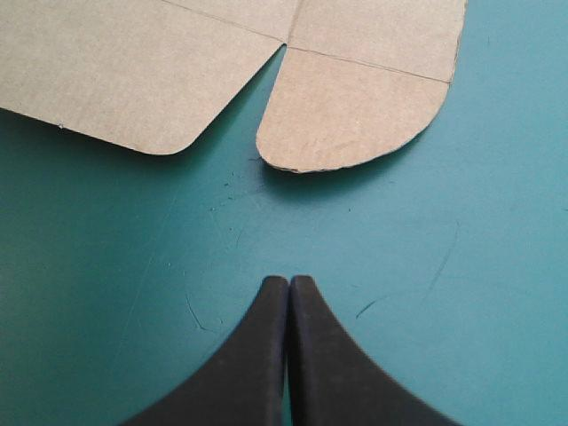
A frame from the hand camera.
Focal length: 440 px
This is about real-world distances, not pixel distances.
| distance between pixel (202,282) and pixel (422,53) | 0.19m |
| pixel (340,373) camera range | 0.07m |
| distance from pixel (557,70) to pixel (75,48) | 0.29m |
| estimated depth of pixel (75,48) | 0.27m |
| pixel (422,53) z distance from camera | 0.27m |
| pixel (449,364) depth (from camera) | 0.21m |
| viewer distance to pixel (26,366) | 0.22m |
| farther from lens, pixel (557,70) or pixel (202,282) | Pixel (557,70) |
